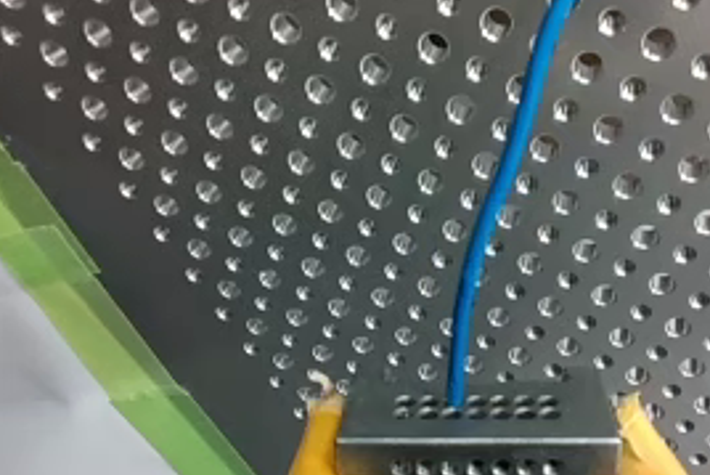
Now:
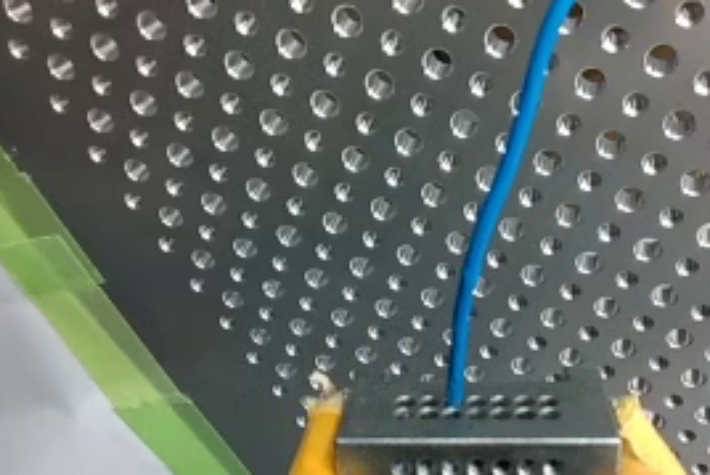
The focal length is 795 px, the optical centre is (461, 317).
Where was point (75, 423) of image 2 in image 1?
[72, 415]
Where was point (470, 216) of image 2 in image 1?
[466, 203]
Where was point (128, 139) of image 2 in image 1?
[122, 126]
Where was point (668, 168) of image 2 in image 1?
[666, 154]
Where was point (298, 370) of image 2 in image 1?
[295, 361]
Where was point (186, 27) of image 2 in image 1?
[180, 12]
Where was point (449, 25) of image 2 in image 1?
[444, 8]
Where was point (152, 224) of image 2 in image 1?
[147, 213]
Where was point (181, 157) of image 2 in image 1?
[176, 145]
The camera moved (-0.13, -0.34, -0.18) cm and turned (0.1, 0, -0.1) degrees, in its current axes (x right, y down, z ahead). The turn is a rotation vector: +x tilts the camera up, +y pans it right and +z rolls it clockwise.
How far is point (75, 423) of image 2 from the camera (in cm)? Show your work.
Match in image 1: (72, 415)
Lens distortion: small
With the camera's turn undone = (72, 415) rotated by (-0.1, 0, 0.1) degrees = (72, 416)
Parallax in y = 416 - 423 = -7 px, too small to triangulate
Estimated depth ~ 40.1 cm
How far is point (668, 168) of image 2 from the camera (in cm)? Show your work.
Match in image 1: (666, 154)
Lens distortion: small
With the camera's turn undone = (666, 154) rotated by (-0.1, 0, 0.1) degrees = (666, 156)
Parallax in y = 156 - 168 = -12 px
Pixels from centre = 156 - 317 = -161 px
Depth = (focal length * move down - pixels from centre * move ahead) / parallax = (795 * (-0.34) - (-161) * (-0.18)) / (-12) = (-270.3 - 28.98) / (-12) = -299.28 / (-12) = 24.9 cm
